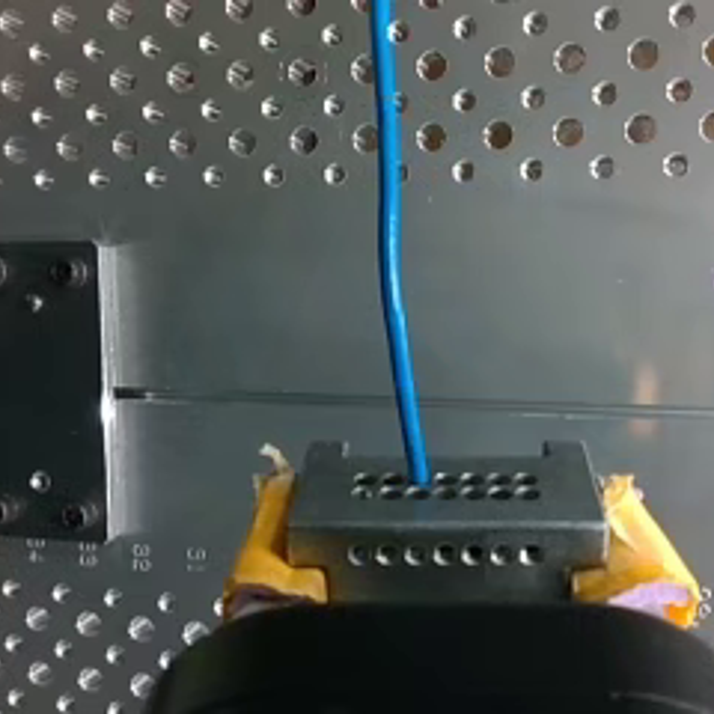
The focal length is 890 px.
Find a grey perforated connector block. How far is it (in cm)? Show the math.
Position in the image: (480, 536)
Opposite edges: (290, 522), (605, 522)
Span in pixels = 605 - 290 = 315 px
Real span ≈ 4.0 cm
Distance = focal length · real span / span in pixels = 890 · 4.0 / 315 = 11.3 cm
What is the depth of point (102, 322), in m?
0.291
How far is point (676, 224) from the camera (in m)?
0.252
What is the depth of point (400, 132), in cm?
26.6
